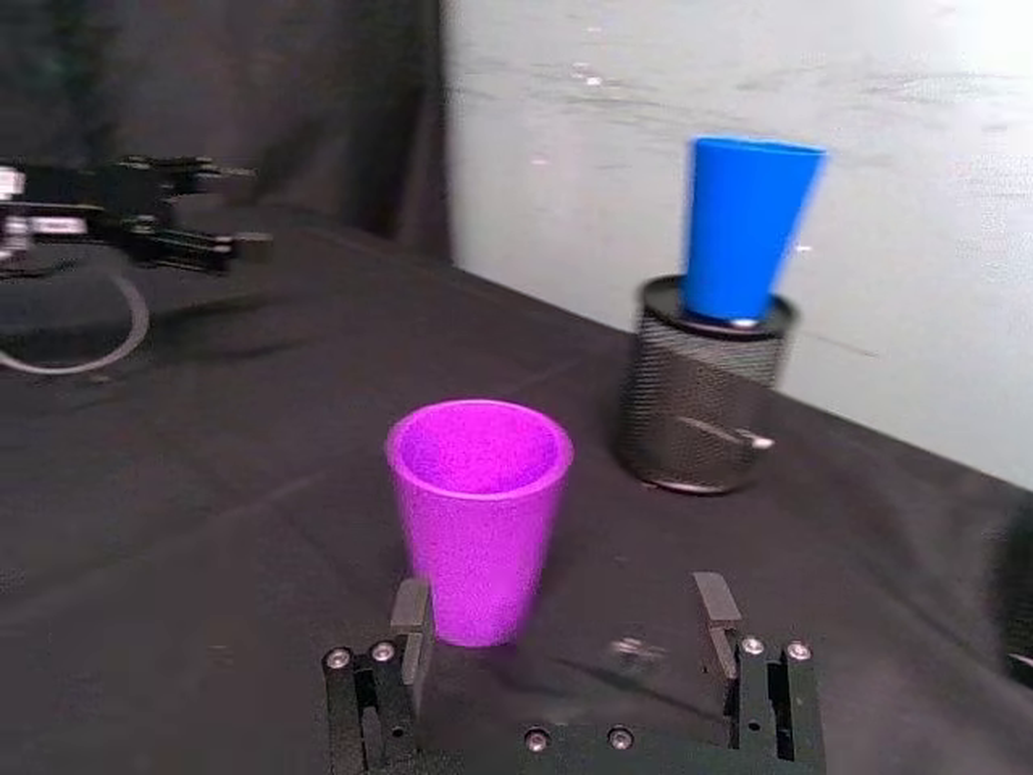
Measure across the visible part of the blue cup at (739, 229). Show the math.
Physical span: about 5.0 cm
Edges: (687, 227), (796, 233)
Span in pixels = sqrt((796 - 687)^2 + (233 - 227)^2) = 109 px
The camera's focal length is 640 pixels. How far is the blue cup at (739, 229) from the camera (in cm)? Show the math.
Depth = focal length * physical span / span in pixels = 640 * 5.0 / 109 = 29.4 cm
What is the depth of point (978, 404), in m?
0.599
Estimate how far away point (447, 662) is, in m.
0.241
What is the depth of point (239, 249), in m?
0.386
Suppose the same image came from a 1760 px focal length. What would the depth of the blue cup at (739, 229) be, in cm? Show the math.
Depth = focal length * physical span / span in pixels = 1760 * 5.0 / 109 = 80.7 cm
